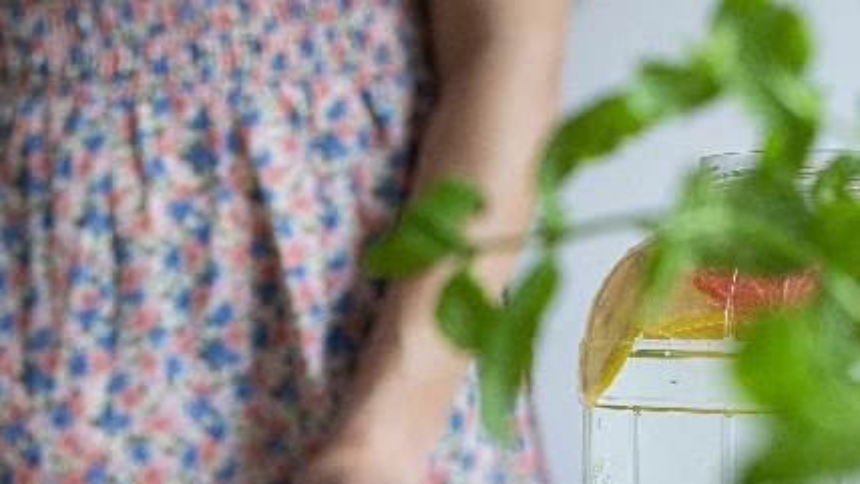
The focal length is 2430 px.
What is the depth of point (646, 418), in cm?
108.3
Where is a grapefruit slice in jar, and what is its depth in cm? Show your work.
Position in the image: (635, 324)
Opposite edges: (579, 356), (700, 290)
Apparent size = sqrt((700 - 579)^2 + (356 - 290)^2) = 138 px
Actual size: about 5.9 cm
Depth = focal length * actual size / apparent size = 2430 * 5.9 / 138 = 103.9 cm
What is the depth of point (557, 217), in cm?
67.4
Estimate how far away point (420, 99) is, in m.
1.49
